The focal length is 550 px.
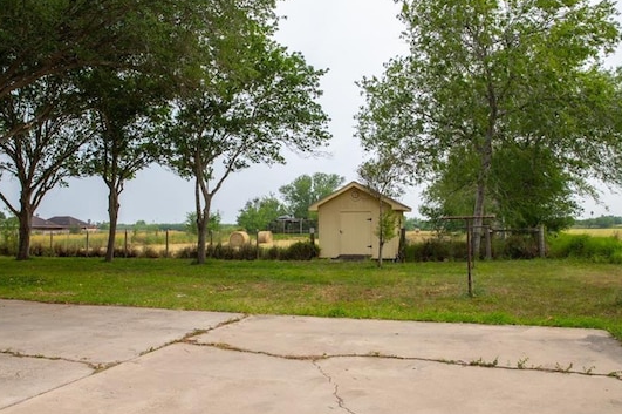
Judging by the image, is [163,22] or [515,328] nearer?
[515,328]

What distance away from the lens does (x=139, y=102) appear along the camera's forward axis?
1725cm

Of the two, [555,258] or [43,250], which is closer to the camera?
[555,258]

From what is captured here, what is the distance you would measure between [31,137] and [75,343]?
19.2 metres

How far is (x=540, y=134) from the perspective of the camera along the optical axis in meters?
21.1

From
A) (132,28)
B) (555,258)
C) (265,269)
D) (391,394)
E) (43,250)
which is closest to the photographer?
(391,394)

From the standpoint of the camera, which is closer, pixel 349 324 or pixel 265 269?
pixel 349 324

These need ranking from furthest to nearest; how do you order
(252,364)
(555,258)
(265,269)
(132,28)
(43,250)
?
(43,250), (555,258), (265,269), (132,28), (252,364)

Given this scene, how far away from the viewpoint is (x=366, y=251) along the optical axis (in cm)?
2257

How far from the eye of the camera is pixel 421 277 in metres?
14.0

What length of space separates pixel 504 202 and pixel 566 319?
601 inches

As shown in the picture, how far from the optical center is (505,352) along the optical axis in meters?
5.48

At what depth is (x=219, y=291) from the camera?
11147mm

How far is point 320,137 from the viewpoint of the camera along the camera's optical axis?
20.0 meters

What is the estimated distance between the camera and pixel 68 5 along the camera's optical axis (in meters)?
11.0

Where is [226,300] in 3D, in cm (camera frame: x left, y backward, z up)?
(147, -955, -163)

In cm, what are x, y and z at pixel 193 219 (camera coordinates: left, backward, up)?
(890, -4154, -98)

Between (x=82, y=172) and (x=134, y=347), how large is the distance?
19247 mm

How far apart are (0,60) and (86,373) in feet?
38.9

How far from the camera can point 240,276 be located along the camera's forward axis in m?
14.6

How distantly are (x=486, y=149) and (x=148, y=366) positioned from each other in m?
18.1

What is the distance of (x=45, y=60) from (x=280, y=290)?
738 centimetres

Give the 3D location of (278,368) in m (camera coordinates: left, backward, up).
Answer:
(0.29, -4.80, -1.41)
